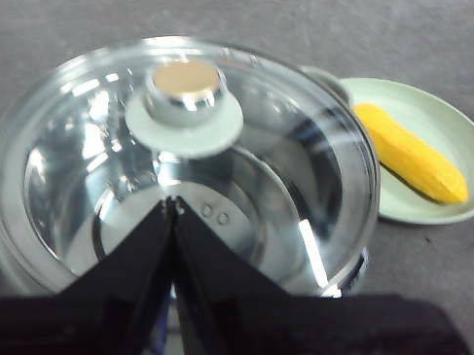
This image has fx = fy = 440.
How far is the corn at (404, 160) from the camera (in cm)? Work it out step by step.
Physical span ~ 4.2 cm
Edges: (394, 174), (421, 139)
Apparent span = sqrt((421 - 394)**2 + (174 - 139)**2) = 44 px
Distance from the camera = focal length * physical span / apparent span = 440 * 4.2 / 44 = 42.0 cm
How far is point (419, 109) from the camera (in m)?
0.51
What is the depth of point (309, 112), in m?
0.31
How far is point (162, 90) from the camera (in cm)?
24.1
